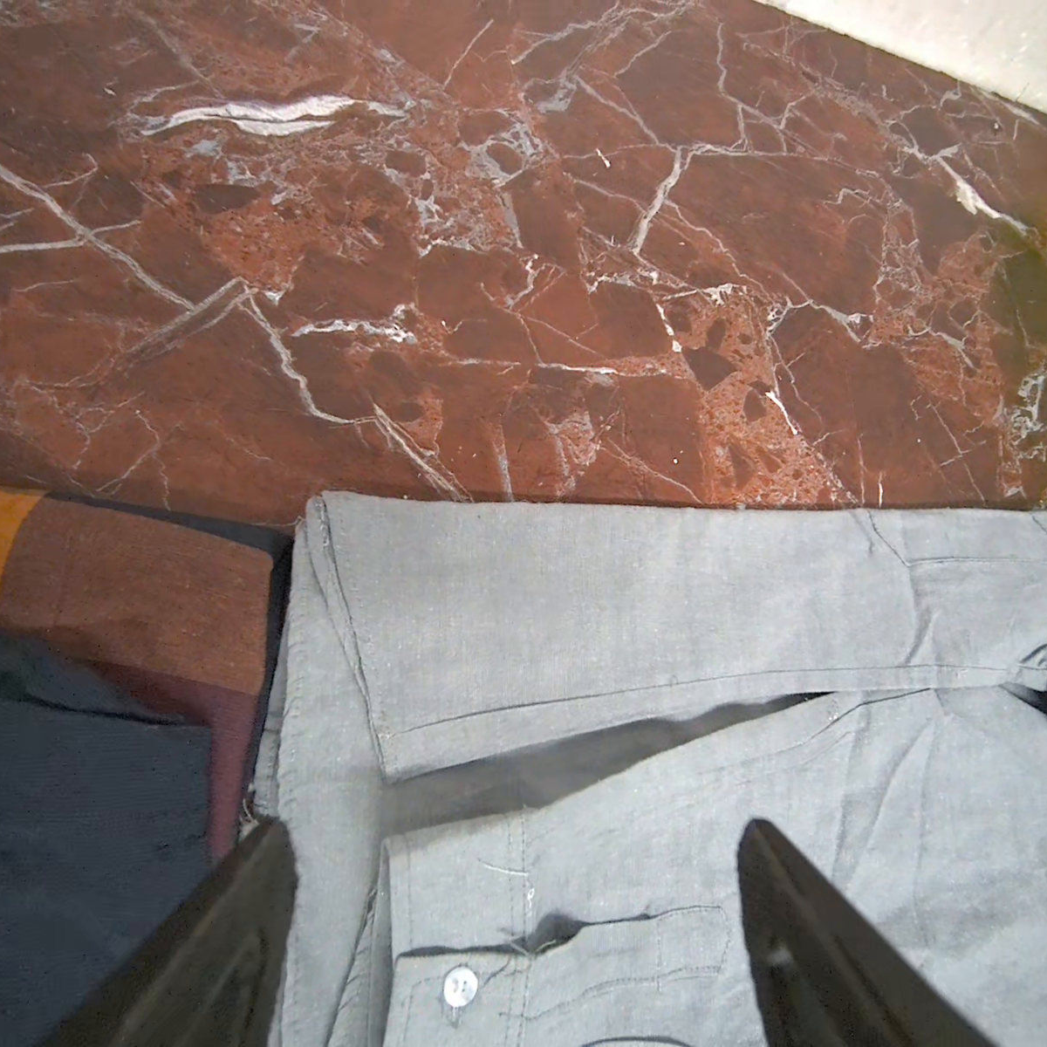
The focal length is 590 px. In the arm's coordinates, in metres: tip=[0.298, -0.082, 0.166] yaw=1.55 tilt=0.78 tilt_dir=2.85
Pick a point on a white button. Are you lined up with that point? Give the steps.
White button: pixel (461, 987)
Where the gripper would land, going straight down: (414, 764)
Offset right in the image ≈ 0.017 m
Offset up in the image ≈ -0.068 m
Image right, in the arm's axes = (cos(yaw), sin(yaw)) = (cos(1.55), sin(1.55)) = (0.021, 1.000)
Image up, in the arm's axes = (-sin(yaw), cos(yaw)) = (-1.000, 0.021)
Move = offset right × image right + offset up × image up = 0.017 × (0.021, 1.000) + (-0.068) × (-1.000, 0.021) = (0.068, 0.016) m
Goal = tip + move = (0.298, -0.082) + (0.068, 0.016) = (0.366, -0.066) m
Length of the move = √(0.068² + 0.016²) = 0.070 m
Lined up (within 0.02 m)? 0.070 ≥ 0.02, so no
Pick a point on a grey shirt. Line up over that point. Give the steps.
Grey shirt: pixel (770, 635)
Where the gripper would land, going straight down: (414, 764)
Offset right in the image ≈ 0.171 m
Offset up in the image ≈ 0.051 m
Image right, in the arm's axes = (cos(yaw), sin(yaw)) = (cos(1.55), sin(1.55)) = (0.021, 1.000)
Image up, in the arm's axes = (-sin(yaw), cos(yaw)) = (-1.000, 0.021)
Move = offset right × image right + offset up × image up = 0.171 × (0.021, 1.000) + 0.051 × (-1.000, 0.021) = (-0.047, 0.172) m
Goal = tip + move = (0.298, -0.082) + (-0.047, 0.172) = (0.251, 0.090) m
Length of the move = √((-0.047)² + 0.172²) = 0.178 m
Lined up before the move (within 0.02 m)? 0.178 ≥ 0.02, so no
